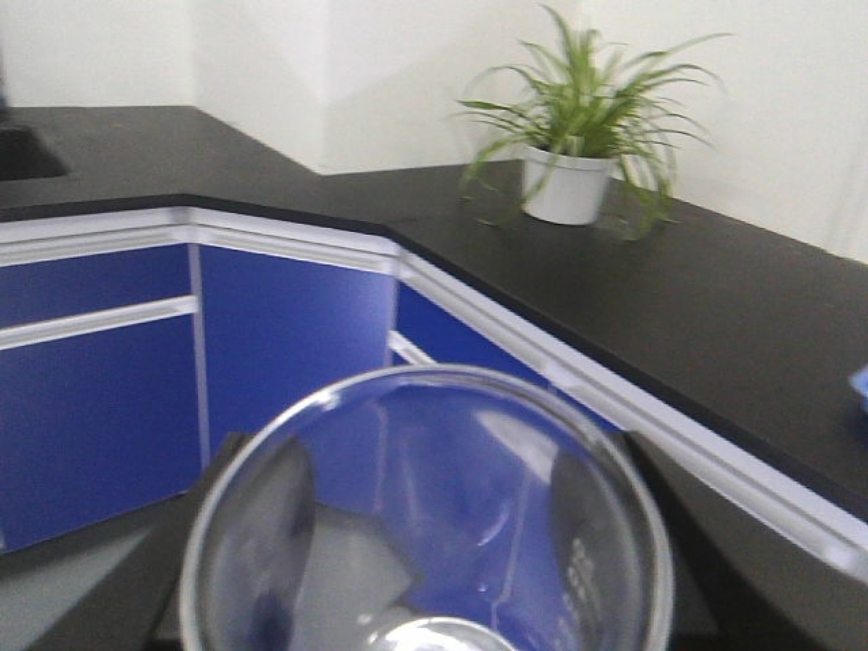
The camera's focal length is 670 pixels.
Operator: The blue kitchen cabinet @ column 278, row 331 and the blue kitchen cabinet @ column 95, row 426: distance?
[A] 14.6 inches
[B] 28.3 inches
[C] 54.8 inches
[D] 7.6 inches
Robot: [A]
